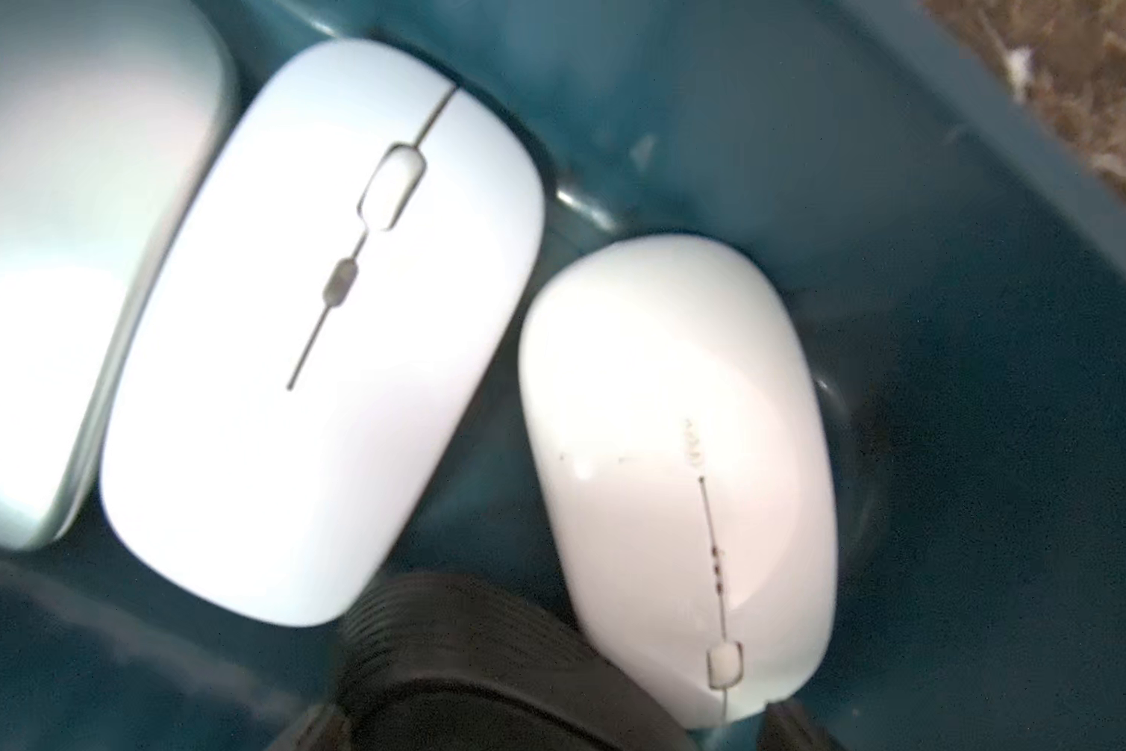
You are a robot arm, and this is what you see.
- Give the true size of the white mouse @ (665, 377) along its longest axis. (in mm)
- It's 98 mm long.
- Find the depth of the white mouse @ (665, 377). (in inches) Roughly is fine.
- It's about 4 in away.
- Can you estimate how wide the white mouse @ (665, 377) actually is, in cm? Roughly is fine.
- Roughly 6 cm.
